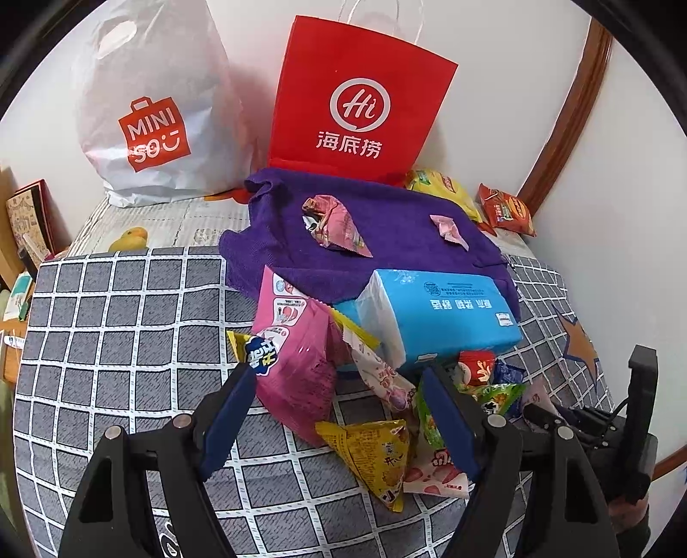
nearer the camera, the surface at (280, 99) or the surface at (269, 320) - The surface at (269, 320)
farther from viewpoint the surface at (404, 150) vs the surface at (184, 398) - The surface at (404, 150)
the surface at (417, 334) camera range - 191 mm
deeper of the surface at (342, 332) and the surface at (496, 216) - The surface at (496, 216)
